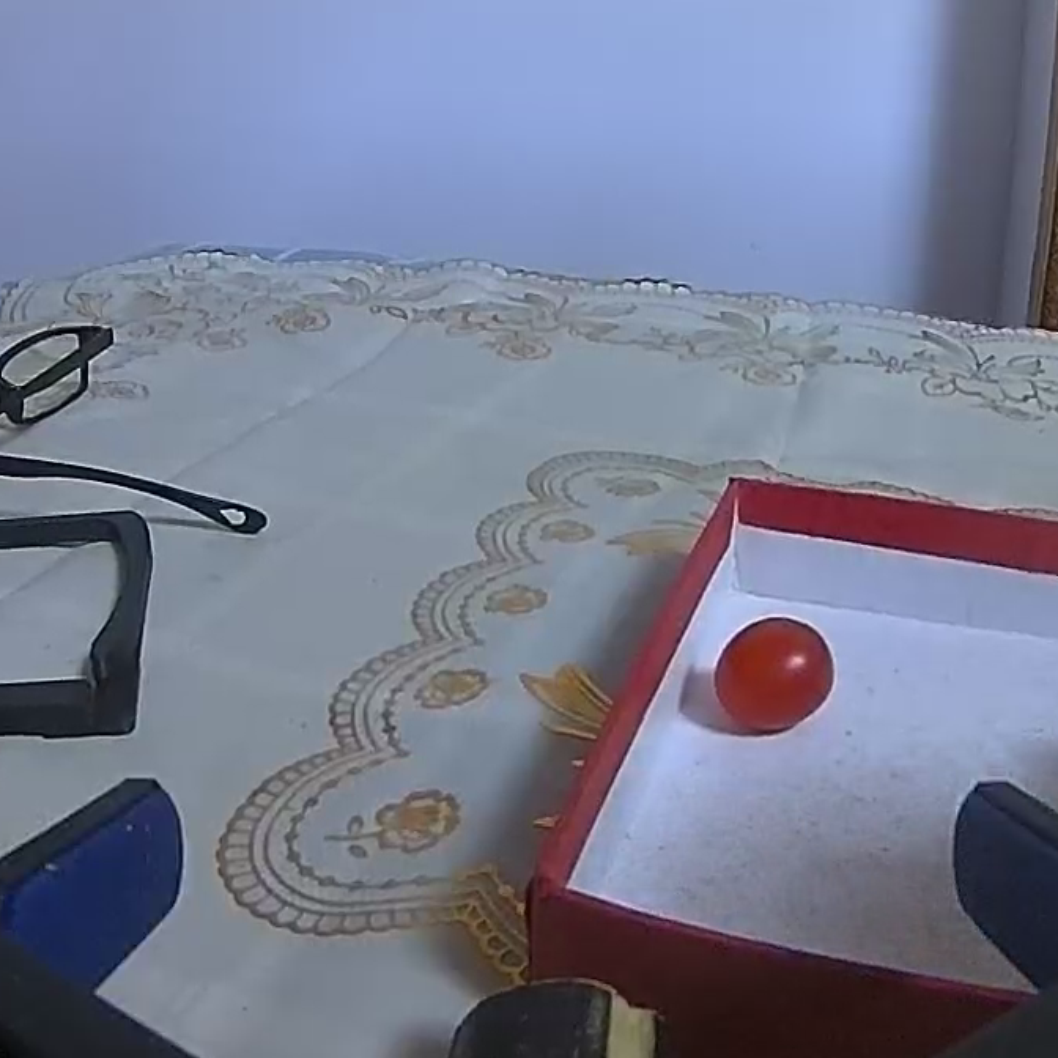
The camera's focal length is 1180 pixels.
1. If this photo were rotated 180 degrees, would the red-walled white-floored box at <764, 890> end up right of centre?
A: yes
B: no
B: no
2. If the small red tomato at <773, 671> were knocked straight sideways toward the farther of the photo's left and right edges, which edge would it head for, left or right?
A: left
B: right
A: left
